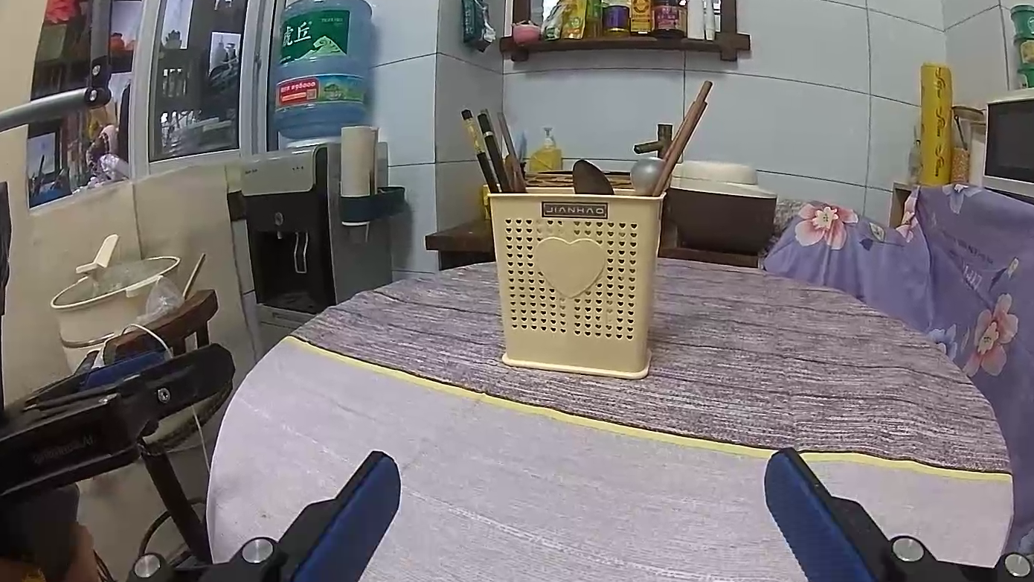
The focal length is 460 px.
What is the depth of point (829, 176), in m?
1.208
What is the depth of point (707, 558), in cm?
20.5
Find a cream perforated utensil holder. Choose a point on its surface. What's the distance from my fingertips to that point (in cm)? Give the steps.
Where the fingertips would meet: pixel (585, 449), depth ~ 12.9 cm
Cream perforated utensil holder: pixel (574, 257), depth ~ 36.4 cm
Ahead = object depth - fingertip depth = 36.4 - 12.9 = 23.5 cm
Right of the fingertips ~ -0.7 cm
Down from the fingertips ~ -8.9 cm
Straight-line distance = sqrt(ahead**2 + right**2 + down**2) = sqrt(23.5**2 + (-0.7)**2 + (-8.9)**2) = 25.1 cm
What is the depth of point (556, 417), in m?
0.335
